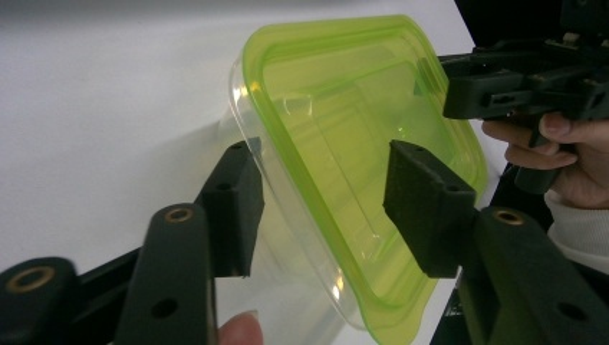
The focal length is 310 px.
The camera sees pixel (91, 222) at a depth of 98 mm.
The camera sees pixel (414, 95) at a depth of 193 mm.
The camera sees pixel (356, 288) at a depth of 99 mm.
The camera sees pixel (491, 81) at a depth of 170 mm.
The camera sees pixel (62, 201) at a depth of 95 mm.
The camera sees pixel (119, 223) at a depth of 103 mm.
